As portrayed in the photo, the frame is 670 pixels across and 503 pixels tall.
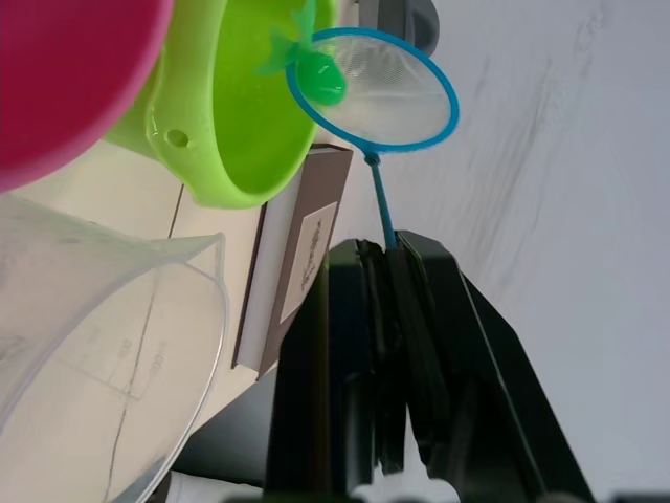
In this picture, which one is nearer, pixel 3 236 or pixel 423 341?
pixel 423 341

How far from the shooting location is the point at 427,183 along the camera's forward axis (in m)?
0.651

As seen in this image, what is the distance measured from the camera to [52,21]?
0.115m

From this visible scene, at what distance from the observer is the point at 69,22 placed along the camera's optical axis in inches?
4.51

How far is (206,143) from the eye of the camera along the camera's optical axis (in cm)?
13.8

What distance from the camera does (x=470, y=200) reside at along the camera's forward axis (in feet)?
2.089

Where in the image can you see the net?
(374,88)

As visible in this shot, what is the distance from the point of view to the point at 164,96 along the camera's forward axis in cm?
12.5

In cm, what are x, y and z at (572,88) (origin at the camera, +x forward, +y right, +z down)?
(58.4, 34.2, -23.1)

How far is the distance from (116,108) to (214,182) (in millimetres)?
49

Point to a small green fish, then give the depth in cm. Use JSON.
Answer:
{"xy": [317, 75], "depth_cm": 16.8}

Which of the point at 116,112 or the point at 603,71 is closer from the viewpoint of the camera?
the point at 116,112

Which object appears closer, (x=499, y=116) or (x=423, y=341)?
(x=423, y=341)

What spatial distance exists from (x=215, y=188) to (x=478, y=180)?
1.816 feet

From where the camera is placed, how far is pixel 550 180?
0.604 metres

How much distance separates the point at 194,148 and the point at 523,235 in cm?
58.8

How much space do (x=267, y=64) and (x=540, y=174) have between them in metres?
0.546

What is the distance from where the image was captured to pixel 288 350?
0.064 m

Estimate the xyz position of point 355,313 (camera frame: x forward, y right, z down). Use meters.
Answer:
(0.065, 0.003, 0.010)
